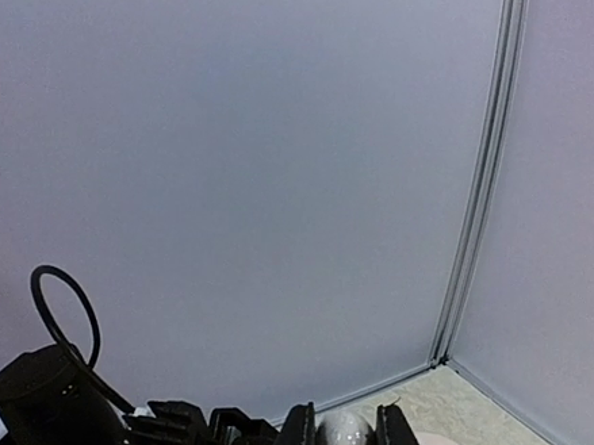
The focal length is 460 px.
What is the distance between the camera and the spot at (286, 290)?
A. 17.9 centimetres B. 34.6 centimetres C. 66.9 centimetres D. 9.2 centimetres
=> C
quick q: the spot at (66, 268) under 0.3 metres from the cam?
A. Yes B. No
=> B
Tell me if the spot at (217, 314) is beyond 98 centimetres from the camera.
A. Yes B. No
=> B
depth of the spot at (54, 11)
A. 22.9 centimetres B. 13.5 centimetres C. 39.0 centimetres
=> C
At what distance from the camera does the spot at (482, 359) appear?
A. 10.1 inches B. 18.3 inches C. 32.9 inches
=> C
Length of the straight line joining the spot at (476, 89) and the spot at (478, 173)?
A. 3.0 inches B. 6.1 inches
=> B
